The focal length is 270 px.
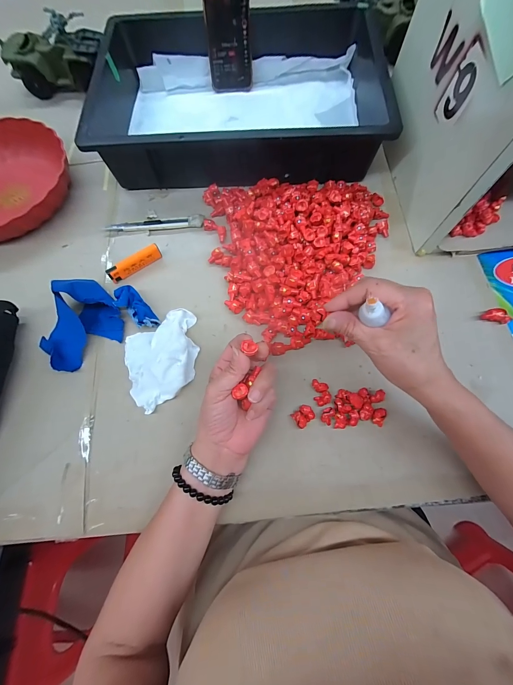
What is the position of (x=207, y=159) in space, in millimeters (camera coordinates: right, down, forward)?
(-74, -278, 413)

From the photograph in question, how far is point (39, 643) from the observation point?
51.6 centimetres

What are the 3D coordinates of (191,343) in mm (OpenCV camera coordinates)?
(-86, 1, 361)

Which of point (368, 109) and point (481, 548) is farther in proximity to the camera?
point (481, 548)

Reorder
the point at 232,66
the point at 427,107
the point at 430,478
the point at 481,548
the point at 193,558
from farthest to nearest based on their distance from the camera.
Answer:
1. the point at 481,548
2. the point at 232,66
3. the point at 427,107
4. the point at 430,478
5. the point at 193,558

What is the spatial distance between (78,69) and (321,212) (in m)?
0.553

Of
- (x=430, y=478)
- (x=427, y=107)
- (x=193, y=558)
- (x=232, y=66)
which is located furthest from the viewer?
(x=232, y=66)

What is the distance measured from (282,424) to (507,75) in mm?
405

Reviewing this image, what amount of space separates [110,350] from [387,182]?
1.670 feet

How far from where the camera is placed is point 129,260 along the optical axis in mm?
388

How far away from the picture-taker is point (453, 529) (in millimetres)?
888

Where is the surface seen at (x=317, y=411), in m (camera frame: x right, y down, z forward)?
(0.076, 0.085, 0.338)

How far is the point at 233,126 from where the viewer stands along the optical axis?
0.487 metres

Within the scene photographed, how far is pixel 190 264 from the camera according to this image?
0.419 meters

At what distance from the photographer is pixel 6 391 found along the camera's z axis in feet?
1.146

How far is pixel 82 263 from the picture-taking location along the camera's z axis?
41.3 cm

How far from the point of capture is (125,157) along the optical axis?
397 mm

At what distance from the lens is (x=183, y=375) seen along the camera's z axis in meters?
0.337

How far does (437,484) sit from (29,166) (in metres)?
0.796

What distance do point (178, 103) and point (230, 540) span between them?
2.465 ft

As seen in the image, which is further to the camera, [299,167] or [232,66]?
[232,66]

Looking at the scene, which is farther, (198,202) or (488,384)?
(198,202)

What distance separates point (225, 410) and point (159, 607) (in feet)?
0.640
